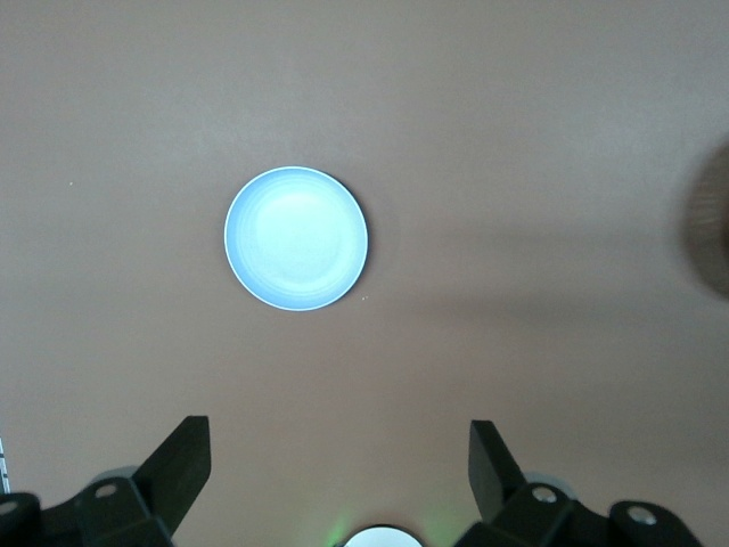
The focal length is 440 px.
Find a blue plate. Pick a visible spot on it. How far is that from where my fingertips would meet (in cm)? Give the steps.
Where the fingertips would meet: pixel (340, 445), depth ≈ 16.4 cm
Blue plate: pixel (296, 238), depth ≈ 62.6 cm
Ahead = object depth - fingertip depth = 62.6 - 16.4 = 46.2 cm
Right of the fingertips ≈ -9.1 cm
Down from the fingertips ≈ -11.8 cm
Total distance = √(ahead² + right² + down²) = √(46.2² + (-9.1)² + (-11.8)²) = 48.5 cm
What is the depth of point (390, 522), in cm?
72.4
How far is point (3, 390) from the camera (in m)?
0.72
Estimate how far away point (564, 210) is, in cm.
59.9
